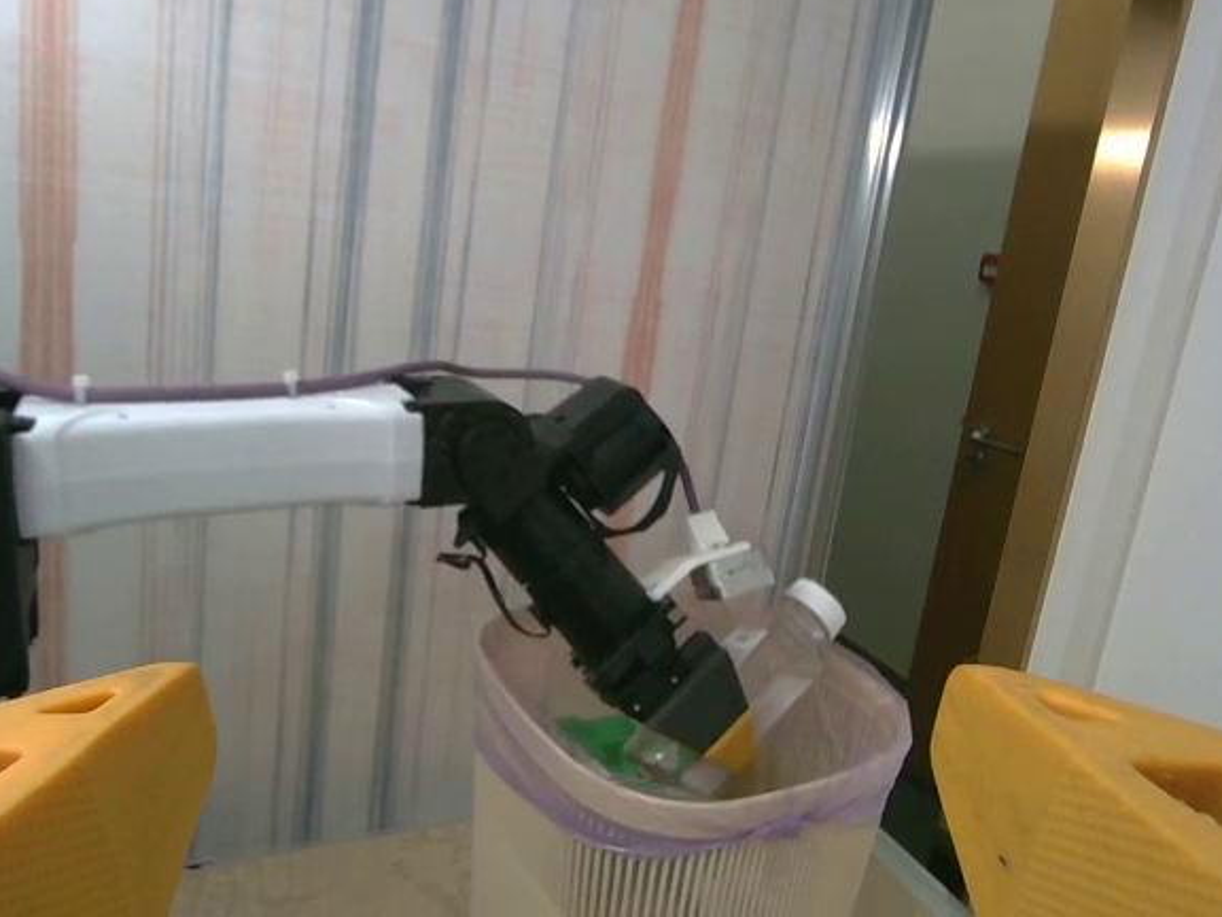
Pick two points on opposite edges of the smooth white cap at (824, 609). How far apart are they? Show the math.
Actual size ~ 3.8 cm
Edges: (795, 582), (841, 625)
Size in the image = sqrt((841 - 795)**2 + (625 - 582)**2) = 63 px
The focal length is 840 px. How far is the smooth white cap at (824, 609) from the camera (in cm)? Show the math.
Distance from the camera = focal length * actual size / size in the image = 840 * 3.8 / 63 = 50.7 cm
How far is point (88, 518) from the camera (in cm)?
36.7
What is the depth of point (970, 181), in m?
2.593
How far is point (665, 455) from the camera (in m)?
0.506
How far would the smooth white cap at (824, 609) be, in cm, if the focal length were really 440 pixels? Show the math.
Distance from the camera = focal length * actual size / size in the image = 440 * 3.8 / 63 = 26.5 cm
